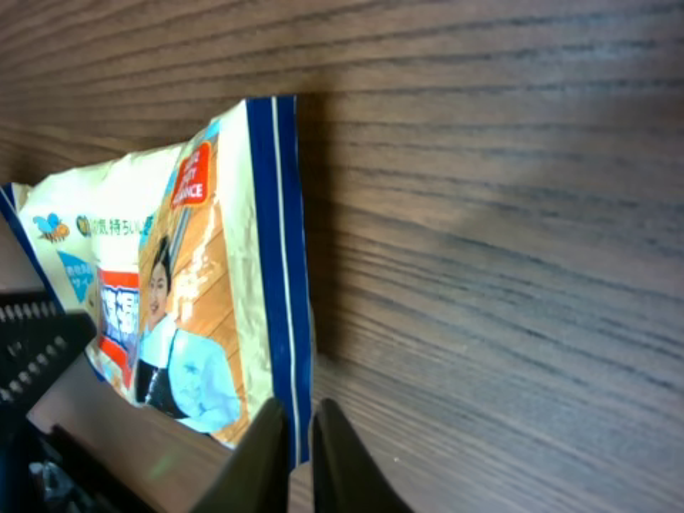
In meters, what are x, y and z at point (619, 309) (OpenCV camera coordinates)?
(0.069, 0.013, 0.122)

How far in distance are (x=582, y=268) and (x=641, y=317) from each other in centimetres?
1.8

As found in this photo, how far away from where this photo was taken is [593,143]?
0.358 ft

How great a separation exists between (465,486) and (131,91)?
0.206 m

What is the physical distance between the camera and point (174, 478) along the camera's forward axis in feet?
1.157

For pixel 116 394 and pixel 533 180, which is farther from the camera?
pixel 116 394

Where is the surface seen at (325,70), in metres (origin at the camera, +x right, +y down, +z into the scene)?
(-0.005, -0.055, 0.136)

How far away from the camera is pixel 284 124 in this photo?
0.411 feet

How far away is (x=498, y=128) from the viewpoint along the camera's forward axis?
118 mm

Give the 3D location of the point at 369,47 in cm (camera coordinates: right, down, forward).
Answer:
(0.7, -5.7, 12.6)

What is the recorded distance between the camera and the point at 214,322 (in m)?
0.136

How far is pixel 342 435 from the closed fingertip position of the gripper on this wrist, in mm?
22

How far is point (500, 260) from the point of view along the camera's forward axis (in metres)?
0.133

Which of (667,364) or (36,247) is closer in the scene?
(667,364)

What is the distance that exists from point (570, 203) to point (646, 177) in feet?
0.052

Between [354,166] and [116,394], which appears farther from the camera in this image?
[116,394]

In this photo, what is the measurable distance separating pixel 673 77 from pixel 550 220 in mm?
38

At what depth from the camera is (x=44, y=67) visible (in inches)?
8.40

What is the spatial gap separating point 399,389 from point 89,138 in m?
0.187

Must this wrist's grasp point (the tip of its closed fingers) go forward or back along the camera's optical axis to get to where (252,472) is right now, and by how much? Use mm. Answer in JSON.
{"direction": "back", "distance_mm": 31}

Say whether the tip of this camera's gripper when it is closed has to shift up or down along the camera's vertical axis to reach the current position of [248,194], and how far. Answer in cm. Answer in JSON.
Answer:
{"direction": "up", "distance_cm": 5.1}

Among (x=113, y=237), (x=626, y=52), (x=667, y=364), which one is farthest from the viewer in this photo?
(x=113, y=237)

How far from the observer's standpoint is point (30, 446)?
49.0 cm

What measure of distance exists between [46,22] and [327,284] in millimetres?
177

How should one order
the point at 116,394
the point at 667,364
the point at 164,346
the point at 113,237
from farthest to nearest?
1. the point at 116,394
2. the point at 113,237
3. the point at 164,346
4. the point at 667,364

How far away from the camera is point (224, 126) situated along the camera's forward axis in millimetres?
123

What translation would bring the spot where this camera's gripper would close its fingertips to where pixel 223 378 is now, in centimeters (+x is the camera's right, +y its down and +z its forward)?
(-2.8, 0.3, 4.6)
